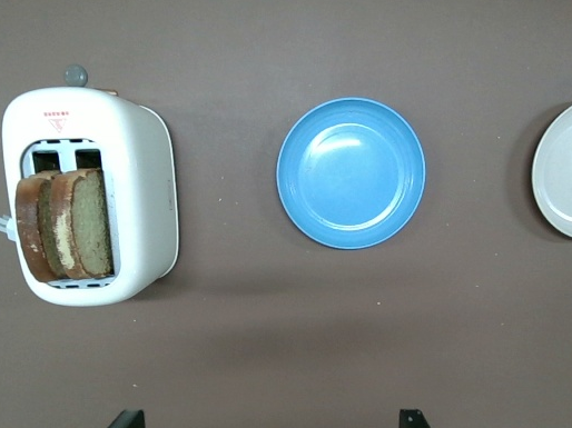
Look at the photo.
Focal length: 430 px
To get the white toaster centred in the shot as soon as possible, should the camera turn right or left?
left
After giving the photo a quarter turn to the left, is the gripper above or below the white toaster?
above
